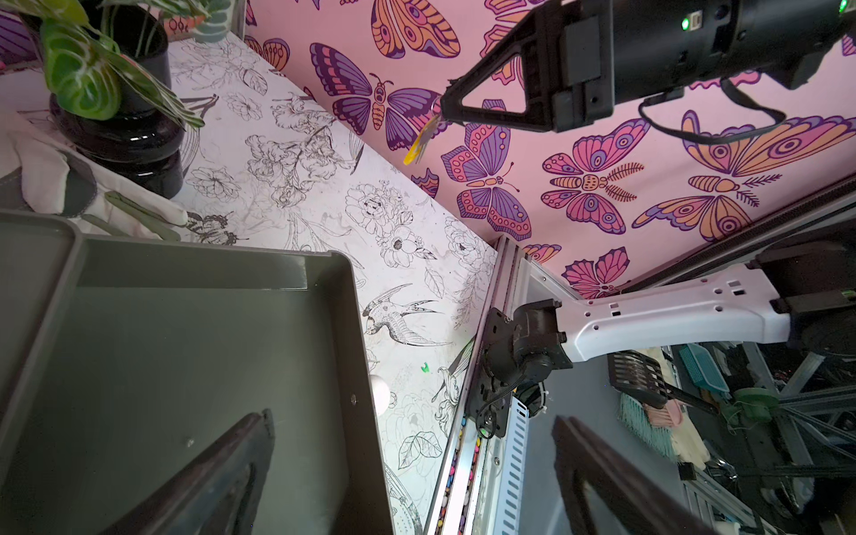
To be centred horizontally in the shot, must the black pot located at (x=135, y=141) move to the right or to the left? -> Right.
Which lateral direction should the glove located at (x=67, y=186) be displaced in so that it is horizontally centred in the frame, the camera remaining stationary? -> Right.
